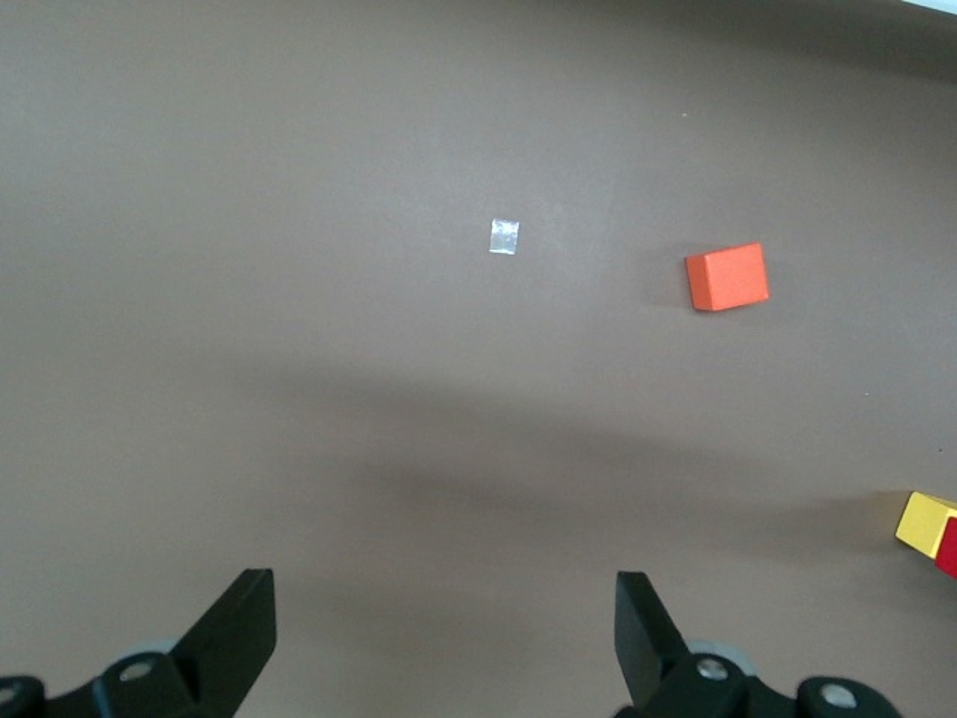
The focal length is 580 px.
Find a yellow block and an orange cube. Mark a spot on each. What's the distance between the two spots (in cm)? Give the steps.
Yellow block: pixel (926, 521), depth ≈ 53.9 cm
Orange cube: pixel (728, 275), depth ≈ 49.0 cm
Gap across the image ≈ 30.4 cm
Depth gap = 53.9 − 49.0 = 4.9 cm
Total distance = √(gap across the image² + depth gap²) = √(30.4² + 4.9²) = 30.8 cm
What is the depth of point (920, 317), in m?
0.541
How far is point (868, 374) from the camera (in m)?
0.549
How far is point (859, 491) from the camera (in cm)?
56.3
